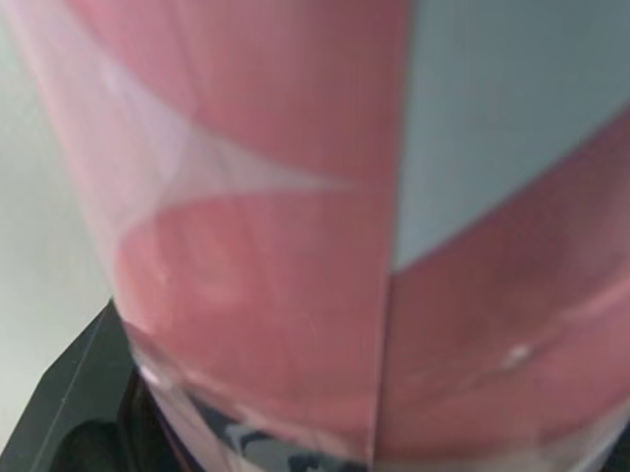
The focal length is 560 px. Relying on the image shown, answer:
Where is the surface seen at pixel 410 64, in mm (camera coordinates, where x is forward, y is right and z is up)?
(54, 9, 17)

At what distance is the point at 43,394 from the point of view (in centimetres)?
6.5

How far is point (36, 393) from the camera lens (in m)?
0.065

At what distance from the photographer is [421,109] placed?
2.23 inches

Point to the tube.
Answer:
[322, 170]

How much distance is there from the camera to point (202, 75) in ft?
0.179

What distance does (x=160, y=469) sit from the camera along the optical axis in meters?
0.069

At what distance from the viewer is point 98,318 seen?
0.075 meters

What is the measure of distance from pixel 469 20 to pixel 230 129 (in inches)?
1.00

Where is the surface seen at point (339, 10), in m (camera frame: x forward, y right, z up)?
(0.049, 0.002, 0.020)

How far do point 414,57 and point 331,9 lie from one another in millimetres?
10

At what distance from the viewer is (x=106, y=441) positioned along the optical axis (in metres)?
0.062

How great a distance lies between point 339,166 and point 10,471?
4.8 cm

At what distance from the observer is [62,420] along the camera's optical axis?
0.061 metres
